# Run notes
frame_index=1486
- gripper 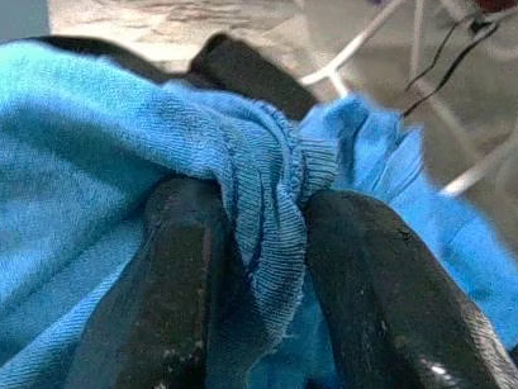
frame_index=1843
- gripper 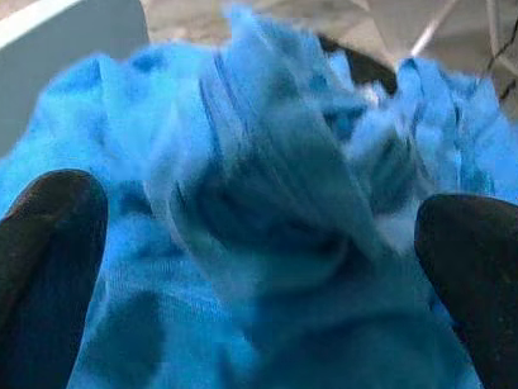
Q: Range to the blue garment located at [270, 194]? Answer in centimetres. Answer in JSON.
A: {"answer_cm": 11.4}
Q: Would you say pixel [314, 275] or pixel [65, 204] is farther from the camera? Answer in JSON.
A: {"answer": "pixel [314, 275]"}
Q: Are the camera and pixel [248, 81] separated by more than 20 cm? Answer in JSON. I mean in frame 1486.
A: {"answer": true}
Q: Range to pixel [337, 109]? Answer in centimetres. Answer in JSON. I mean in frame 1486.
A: {"answer_cm": 23.0}
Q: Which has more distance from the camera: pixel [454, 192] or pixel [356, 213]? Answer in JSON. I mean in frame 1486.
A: {"answer": "pixel [454, 192]"}
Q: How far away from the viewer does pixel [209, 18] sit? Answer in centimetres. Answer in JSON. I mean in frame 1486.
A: {"answer_cm": 126.4}
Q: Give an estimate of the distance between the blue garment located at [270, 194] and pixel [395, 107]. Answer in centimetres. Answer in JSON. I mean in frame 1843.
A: {"answer_cm": 17.5}
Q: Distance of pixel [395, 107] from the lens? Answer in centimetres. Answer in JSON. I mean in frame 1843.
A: {"answer_cm": 26.9}
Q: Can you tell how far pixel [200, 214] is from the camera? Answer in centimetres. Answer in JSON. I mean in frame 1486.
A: {"answer_cm": 8.1}
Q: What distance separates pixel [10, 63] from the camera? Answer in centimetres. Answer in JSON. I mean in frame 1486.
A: {"answer_cm": 8.9}
